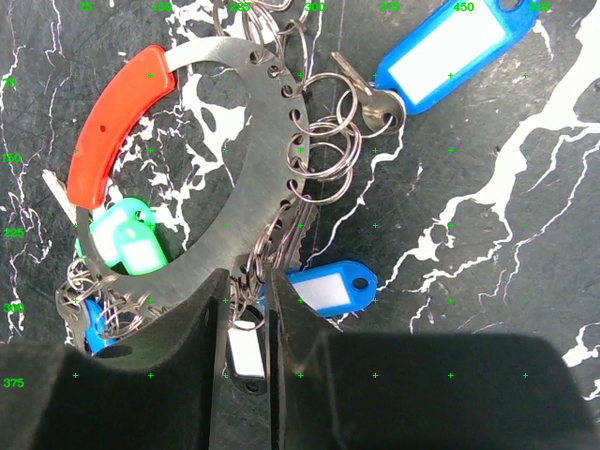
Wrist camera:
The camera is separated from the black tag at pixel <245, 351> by 18.5 cm.
